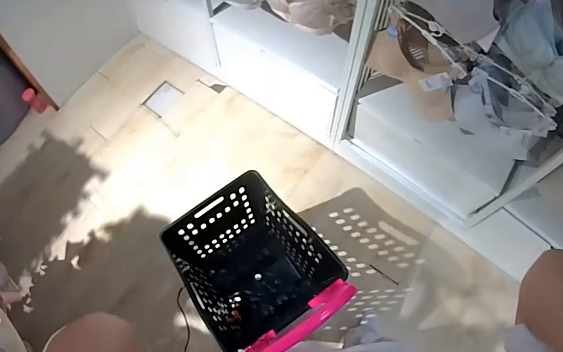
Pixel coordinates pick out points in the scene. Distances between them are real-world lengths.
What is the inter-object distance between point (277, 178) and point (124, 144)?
0.74 meters

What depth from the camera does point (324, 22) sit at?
111.7 centimetres

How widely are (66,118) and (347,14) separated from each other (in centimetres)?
143.5

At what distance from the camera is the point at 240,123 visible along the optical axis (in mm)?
1762

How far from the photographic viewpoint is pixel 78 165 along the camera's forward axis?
1.68 meters

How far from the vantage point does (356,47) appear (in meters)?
1.10

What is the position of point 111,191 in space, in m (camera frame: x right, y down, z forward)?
(-0.743, 0.063, 1.612)

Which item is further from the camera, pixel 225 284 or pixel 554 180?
pixel 225 284

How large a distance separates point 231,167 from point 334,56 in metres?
0.69

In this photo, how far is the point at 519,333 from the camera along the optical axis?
0.27 metres

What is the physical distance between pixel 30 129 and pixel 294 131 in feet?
4.41

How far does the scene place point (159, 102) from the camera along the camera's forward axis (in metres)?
1.79

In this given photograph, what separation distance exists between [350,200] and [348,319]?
0.50 metres

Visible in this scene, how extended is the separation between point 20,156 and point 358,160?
162.9cm

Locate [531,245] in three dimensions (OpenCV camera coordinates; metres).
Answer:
(0.868, 0.235, 1.154)

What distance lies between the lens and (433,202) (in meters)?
1.50

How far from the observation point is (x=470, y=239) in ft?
4.77

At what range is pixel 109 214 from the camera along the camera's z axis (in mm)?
1564

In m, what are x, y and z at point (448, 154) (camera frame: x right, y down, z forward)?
(0.562, -0.076, 1.246)
